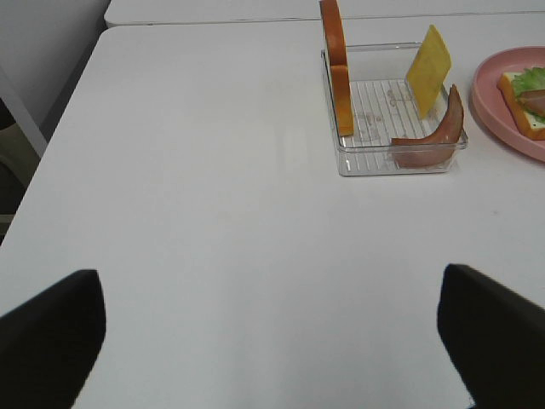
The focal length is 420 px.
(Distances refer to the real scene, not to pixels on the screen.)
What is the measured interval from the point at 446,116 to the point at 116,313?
0.394m

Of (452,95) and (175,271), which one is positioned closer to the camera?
(175,271)

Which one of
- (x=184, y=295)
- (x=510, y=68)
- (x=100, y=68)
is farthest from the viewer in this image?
(x=100, y=68)

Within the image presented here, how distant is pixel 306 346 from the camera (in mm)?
351

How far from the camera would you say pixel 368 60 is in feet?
1.910

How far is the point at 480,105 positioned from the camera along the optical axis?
1.685 feet

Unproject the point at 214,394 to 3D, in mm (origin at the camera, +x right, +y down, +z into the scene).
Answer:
(-44, 162, 330)

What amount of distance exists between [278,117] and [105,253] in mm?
263

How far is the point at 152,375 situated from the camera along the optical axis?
0.341 meters

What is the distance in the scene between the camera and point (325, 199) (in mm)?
452

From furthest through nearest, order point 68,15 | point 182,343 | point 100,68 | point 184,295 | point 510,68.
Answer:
point 68,15, point 100,68, point 510,68, point 184,295, point 182,343

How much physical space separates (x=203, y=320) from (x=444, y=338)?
0.927 feet

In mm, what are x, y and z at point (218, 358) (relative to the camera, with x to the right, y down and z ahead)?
(-43, 142, 347)

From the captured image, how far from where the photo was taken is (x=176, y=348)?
354 mm

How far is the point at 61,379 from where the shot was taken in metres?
0.098

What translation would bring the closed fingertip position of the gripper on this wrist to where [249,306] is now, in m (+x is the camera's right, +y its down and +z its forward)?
(-0.019, 0.076, 0.255)

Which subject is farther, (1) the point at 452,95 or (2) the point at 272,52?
(2) the point at 272,52

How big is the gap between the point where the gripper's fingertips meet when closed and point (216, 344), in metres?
0.259

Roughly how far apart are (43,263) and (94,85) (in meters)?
0.285

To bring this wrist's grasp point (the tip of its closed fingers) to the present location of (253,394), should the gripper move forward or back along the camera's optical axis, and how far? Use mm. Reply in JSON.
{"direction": "forward", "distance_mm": 208}

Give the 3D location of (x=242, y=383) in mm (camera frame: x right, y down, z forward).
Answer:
(-23, 156, 334)

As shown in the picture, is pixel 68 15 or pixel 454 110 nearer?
pixel 454 110

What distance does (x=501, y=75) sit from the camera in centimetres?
54.9

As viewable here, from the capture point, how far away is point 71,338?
103mm

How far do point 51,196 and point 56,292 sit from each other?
0.413 meters

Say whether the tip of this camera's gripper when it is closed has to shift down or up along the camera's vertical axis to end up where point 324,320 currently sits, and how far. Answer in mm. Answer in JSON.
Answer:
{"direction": "down", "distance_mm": 85}

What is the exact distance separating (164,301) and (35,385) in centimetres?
30.4
